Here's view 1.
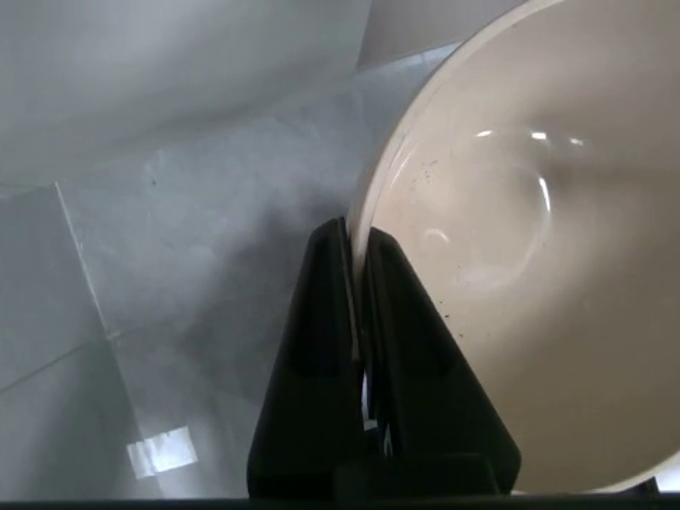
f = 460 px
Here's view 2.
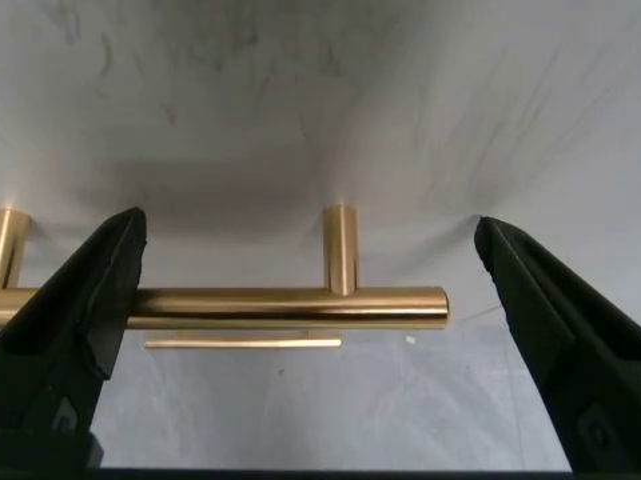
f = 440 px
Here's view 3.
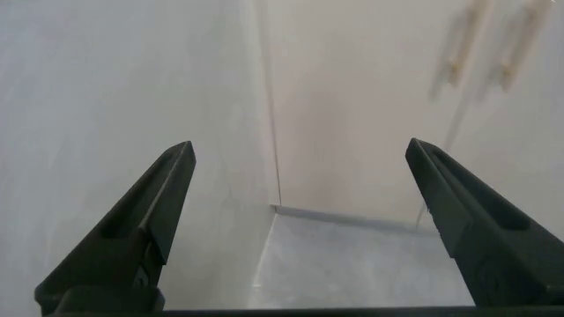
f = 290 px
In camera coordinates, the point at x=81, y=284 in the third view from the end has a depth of 25.9 inches.
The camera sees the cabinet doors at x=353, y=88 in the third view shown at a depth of 23.5 inches.
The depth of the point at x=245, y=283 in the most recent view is 30.8 inches.
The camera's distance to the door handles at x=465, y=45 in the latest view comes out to 19.4 inches.
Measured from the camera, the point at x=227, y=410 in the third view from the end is 27.4 inches away.
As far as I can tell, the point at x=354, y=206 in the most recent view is 32.8 inches from the camera.
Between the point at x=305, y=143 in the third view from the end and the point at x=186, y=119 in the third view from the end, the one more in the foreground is the point at x=186, y=119 in the third view from the end.
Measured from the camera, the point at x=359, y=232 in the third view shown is 38.1 inches away.
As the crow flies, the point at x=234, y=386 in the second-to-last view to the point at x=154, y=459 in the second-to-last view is 4.7 inches.
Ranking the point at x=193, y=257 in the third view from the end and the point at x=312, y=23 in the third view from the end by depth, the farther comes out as the point at x=193, y=257 in the third view from the end.
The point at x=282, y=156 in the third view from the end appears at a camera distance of 26.1 inches.
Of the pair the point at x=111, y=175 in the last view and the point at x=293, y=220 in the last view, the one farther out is the point at x=293, y=220 in the last view.
